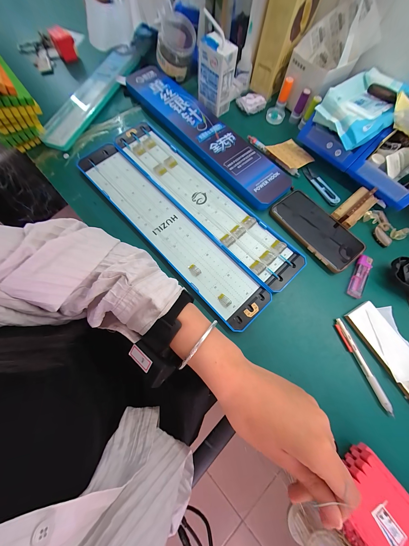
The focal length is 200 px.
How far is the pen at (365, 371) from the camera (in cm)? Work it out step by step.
Opposite edges: (335, 319), (392, 416)
Actual span parallel to the image plane: about 16.6 cm
Span in the image = sqrt((392 - 335)^2 + (416 - 319)^2) = 113 px
Distance = focal length * actual span / span in the image = 200 * 16.6 / 113 = 29.4 cm
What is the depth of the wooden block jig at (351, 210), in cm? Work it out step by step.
Opposite edges: (336, 227), (375, 188)
Actual span parallel to the image plane: about 10.2 cm
Span in the image = sqrt((375 - 336)^2 + (227 - 188)^2) = 55 px
Distance = focal length * actual span / span in the image = 200 * 10.2 / 55 = 37.1 cm
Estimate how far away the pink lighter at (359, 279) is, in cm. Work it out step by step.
Opposite edges: (367, 255), (352, 297)
Actual span parallel to the image plane: about 7.6 cm
Span in the image = sqrt((367 - 352)^2 + (297 - 255)^2) = 45 px
Distance = focal length * actual span / span in the image = 200 * 7.6 / 45 = 33.8 cm
